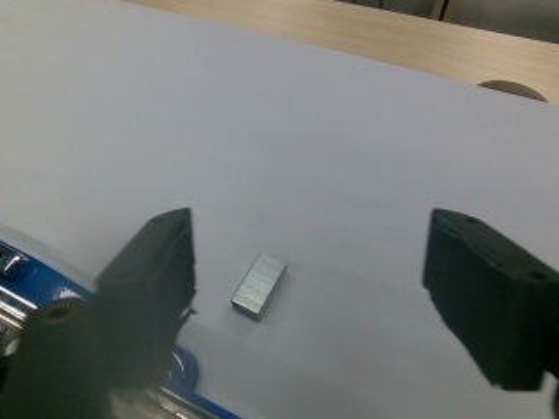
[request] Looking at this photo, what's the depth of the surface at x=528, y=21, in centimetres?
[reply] 112.6 cm.
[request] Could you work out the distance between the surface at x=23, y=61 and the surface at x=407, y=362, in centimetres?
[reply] Roughly 29.8 cm.
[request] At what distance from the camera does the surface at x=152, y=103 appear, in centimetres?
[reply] Approximately 22.7 cm.
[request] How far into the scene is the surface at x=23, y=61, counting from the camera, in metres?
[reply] Roughly 0.257 m from the viewpoint.
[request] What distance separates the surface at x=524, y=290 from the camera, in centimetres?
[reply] 6.7 cm or so.
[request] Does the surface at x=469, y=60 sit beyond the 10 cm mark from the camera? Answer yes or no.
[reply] yes
